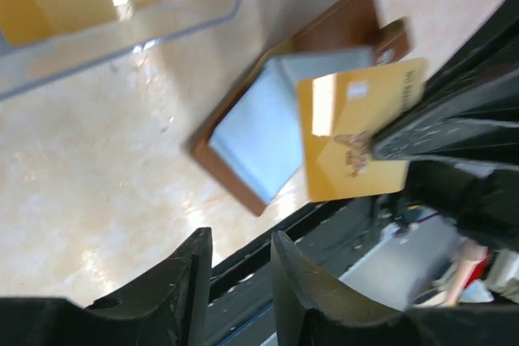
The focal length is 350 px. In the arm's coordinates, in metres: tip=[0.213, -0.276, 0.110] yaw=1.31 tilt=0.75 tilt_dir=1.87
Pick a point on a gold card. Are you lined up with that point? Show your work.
Gold card: at (353, 101)
Going straight down, the gripper lands at: (143, 167)
Error right in the picture ≈ 0.067 m
Error up in the picture ≈ 0.049 m
Picture right, in the arm's axes = (cos(yaw), sin(yaw)) = (cos(1.31), sin(1.31)) = (0.258, 0.966)
Picture up, in the arm's axes = (-sin(yaw), cos(yaw)) = (-0.966, 0.258)
Move = error right · picture right + error up · picture up = 0.067 · (0.258, 0.966) + 0.049 · (-0.966, 0.258) = (-0.030, 0.077) m
Target = tip + move = (0.213, -0.276) + (-0.030, 0.077) = (0.183, -0.199) m
Distance to move = √((-0.030)² + 0.077²) = 0.083 m
Lined up (within 0.02 m)? 0.083 ≥ 0.02, so no
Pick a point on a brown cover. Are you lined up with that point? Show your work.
Brown cover: at (343, 28)
Going straight down, the gripper lands at: (143, 167)
Error right in the picture ≈ 0.133 m
Error up in the picture ≈ 0.075 m
Picture right, in the arm's axes = (cos(yaw), sin(yaw)) = (cos(1.31), sin(1.31)) = (0.258, 0.966)
Picture up, in the arm's axes = (-sin(yaw), cos(yaw)) = (-0.966, 0.258)
Move = error right · picture right + error up · picture up = 0.133 · (0.258, 0.966) + 0.075 · (-0.966, 0.258) = (-0.038, 0.148) m
Target = tip + move = (0.213, -0.276) + (-0.038, 0.148) = (0.175, -0.128) m
Distance to move = √((-0.038)² + 0.148²) = 0.153 m
Lined up (within 0.02 m)? 0.153 ≥ 0.02, so no
